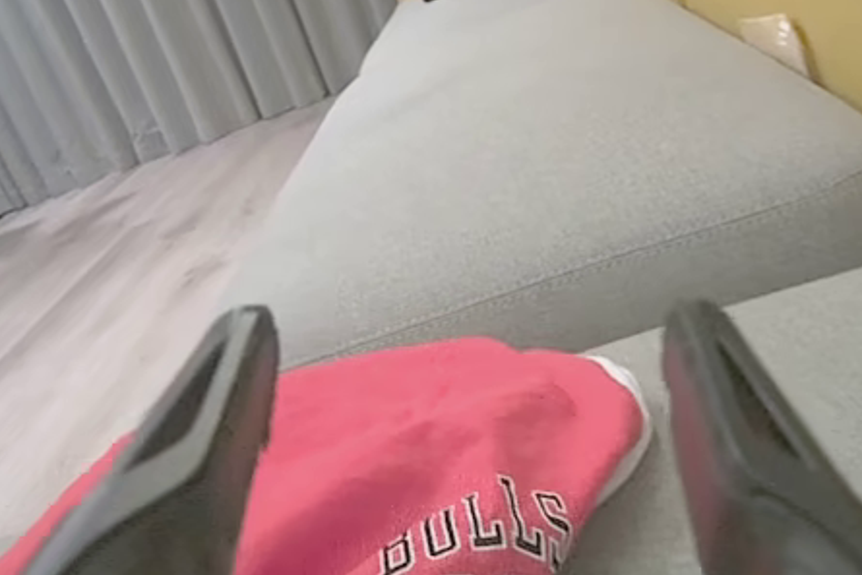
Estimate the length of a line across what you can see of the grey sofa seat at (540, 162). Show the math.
Physical size ~ 49.4 cm
Edge pixels: (251, 249), (810, 83)
Size in pixels = sqrt((810 - 251)**2 + (249 - 83)**2) = 583 px
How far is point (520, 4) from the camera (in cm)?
160.6
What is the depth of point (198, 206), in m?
2.859
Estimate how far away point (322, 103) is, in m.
3.820
